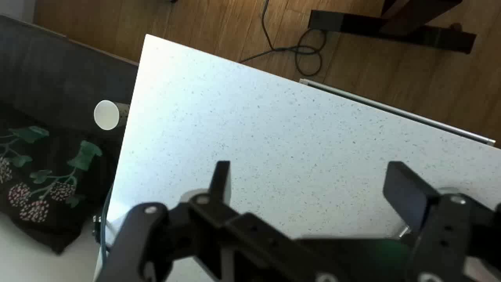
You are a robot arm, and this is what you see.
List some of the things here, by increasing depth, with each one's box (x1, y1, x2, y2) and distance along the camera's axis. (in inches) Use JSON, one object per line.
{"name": "black cable", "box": [100, 186, 112, 267], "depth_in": 22.5}
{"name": "white paper cup", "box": [94, 100, 130, 130], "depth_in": 33.4}
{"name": "black floral cushion", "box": [0, 104, 116, 253], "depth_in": 33.9}
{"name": "dark metal stand", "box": [308, 0, 476, 54], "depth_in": 36.9}
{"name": "dark grey sofa", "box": [0, 15, 138, 153], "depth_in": 39.8}
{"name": "black cable", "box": [240, 0, 327, 76], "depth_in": 52.0}

